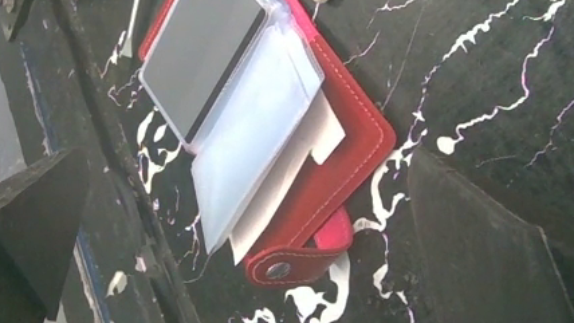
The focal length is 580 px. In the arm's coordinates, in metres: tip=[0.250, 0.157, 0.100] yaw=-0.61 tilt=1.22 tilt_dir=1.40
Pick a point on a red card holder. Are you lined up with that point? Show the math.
Red card holder: pixel (287, 260)
Spot straight below the gripper: (423, 155)
Gap right in the picture ≈ -0.037 m
Gap up in the picture ≈ -0.037 m
Picture right, in the arm's axes = (cos(yaw), sin(yaw)) = (cos(-0.61), sin(-0.61)) = (0.820, -0.573)
Picture up, in the arm's axes = (-sin(yaw), cos(yaw)) = (0.573, 0.820)
Move = gap right × picture right + gap up × picture up = -0.037 × (0.820, -0.573) + (-0.037) × (0.573, 0.820) = (-0.052, -0.009) m
Goal = tip + move = (0.250, 0.157) + (-0.052, -0.009) = (0.198, 0.148) m
Distance to move = √((-0.052)² + (-0.009)²) = 0.053 m
Lined up (within 0.02 m)? 0.053 ≥ 0.02, so no
